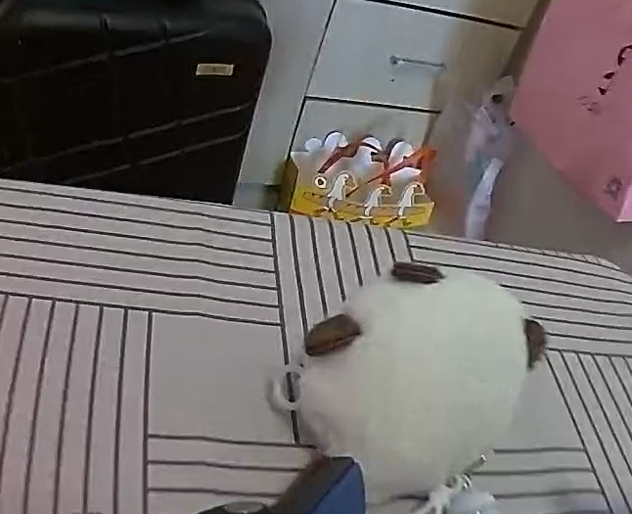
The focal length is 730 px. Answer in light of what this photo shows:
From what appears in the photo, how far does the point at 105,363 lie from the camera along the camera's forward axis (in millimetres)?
268

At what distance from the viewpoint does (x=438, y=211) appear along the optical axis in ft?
4.204

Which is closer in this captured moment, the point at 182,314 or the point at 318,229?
the point at 182,314

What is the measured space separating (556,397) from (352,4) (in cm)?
91.3

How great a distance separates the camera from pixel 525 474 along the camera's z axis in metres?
0.275

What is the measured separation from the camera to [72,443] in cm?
23.8

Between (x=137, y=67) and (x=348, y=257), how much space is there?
1.907 ft

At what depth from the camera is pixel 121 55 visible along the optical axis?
81.9cm

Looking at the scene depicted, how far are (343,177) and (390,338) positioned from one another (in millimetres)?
971

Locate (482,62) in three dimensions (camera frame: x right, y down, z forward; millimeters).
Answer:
(280, -344, 1227)

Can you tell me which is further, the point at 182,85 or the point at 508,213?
the point at 508,213

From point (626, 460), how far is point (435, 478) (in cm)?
11.6

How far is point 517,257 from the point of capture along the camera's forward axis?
393 mm

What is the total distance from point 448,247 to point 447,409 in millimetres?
165

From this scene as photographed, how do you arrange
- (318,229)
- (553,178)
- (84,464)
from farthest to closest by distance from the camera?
(553,178)
(318,229)
(84,464)

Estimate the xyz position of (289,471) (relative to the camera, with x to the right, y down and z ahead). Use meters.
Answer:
(-0.011, 0.075, 0.252)

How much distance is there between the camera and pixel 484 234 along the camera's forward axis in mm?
1273

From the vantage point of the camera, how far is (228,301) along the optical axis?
30.9cm

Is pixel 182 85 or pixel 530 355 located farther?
pixel 182 85

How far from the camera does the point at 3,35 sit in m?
0.768

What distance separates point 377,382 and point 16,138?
2.492 feet

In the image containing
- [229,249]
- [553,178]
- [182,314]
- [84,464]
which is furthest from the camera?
[553,178]

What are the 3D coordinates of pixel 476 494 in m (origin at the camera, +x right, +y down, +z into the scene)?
(0.054, 0.083, 0.242)
